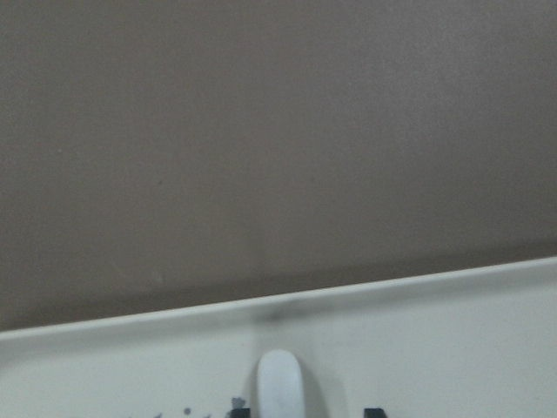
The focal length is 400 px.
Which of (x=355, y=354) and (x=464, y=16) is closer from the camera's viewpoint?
(x=355, y=354)

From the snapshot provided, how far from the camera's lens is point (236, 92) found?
0.191 metres

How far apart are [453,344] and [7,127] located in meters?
0.215

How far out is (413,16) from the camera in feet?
0.687

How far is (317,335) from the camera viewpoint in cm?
16.8

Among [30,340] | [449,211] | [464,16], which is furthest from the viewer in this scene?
[464,16]

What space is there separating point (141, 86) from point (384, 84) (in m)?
0.116

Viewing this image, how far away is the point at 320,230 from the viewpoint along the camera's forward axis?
180mm

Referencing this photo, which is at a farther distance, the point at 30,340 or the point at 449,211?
the point at 449,211

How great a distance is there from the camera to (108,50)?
7.44 inches

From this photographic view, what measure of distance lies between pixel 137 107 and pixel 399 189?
0.126 meters

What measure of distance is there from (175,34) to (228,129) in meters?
0.055

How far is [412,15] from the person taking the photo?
0.687 ft

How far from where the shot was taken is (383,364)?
0.552 ft

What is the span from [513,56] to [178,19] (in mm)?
172

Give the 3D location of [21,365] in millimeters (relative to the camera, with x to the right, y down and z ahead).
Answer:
(-99, 59, 154)

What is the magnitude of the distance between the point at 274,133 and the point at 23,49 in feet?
0.401

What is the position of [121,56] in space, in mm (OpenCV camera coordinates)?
(-74, -73, 189)

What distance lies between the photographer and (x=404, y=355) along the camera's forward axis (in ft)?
0.557

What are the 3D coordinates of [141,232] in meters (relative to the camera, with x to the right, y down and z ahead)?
(-0.058, 0.009, 0.172)

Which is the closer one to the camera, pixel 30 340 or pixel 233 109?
pixel 30 340

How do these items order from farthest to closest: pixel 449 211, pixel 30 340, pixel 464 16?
pixel 464 16, pixel 449 211, pixel 30 340

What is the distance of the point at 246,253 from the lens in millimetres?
174
